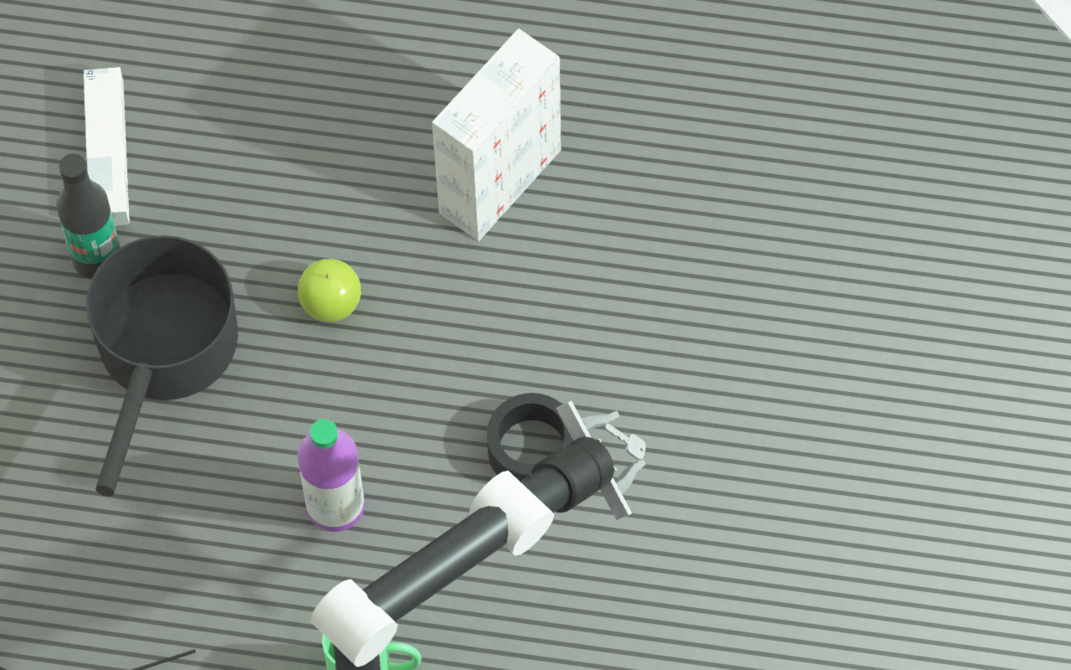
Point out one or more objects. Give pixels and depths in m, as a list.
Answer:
- pot (159, 328): 4.449 m

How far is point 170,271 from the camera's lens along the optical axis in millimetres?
4474

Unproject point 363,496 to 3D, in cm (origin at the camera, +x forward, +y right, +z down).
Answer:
(434.1, -19.7, 18.5)

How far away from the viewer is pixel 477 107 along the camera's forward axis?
4313mm

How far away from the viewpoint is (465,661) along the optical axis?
14.012 ft

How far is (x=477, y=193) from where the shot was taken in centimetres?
438.7

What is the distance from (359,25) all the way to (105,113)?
332 mm

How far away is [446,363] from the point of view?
4.429m

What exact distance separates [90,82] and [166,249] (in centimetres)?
26.3

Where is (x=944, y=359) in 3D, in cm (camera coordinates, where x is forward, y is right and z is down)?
(442.3, 47.8, 2.9)

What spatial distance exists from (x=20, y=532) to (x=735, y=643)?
82.9 cm

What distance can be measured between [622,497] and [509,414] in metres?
0.395

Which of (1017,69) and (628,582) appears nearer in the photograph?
(628,582)

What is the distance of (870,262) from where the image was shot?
4478 millimetres

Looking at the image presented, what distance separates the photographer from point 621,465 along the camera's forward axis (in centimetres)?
437.1

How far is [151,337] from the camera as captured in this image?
4.444 m
